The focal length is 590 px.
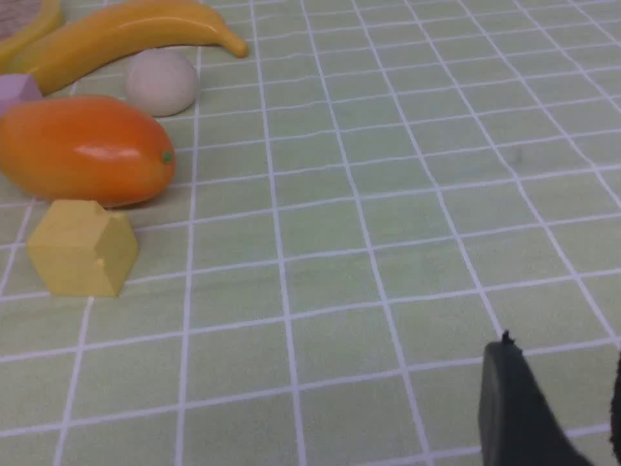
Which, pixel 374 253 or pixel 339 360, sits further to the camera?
pixel 374 253

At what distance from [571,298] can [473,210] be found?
74 millimetres

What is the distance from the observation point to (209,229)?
0.332m

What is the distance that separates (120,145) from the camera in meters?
0.319

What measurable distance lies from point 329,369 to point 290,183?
0.136m

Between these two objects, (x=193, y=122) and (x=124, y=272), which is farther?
(x=193, y=122)

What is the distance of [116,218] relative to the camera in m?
0.298

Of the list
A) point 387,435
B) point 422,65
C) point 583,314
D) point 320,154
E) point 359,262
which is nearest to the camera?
point 387,435

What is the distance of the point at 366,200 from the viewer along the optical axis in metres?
0.338

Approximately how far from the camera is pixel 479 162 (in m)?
0.354

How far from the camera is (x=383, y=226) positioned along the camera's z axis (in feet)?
1.051

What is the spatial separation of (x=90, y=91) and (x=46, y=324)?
231 millimetres

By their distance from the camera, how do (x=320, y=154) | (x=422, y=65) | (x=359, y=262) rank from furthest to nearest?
(x=422, y=65) → (x=320, y=154) → (x=359, y=262)

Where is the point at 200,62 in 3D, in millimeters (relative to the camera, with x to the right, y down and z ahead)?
(-89, -138, 483)

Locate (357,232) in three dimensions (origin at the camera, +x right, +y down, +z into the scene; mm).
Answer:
(26, 0, 319)

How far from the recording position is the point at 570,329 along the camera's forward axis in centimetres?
25.9

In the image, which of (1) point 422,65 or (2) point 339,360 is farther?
(1) point 422,65

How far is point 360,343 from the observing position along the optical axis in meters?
0.265

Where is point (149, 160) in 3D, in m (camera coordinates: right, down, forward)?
(-0.087, -0.039, 0.323)

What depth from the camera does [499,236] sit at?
0.306 meters

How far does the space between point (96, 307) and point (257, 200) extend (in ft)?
0.347

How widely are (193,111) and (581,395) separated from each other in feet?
1.025

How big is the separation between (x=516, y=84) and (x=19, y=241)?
33.8 cm
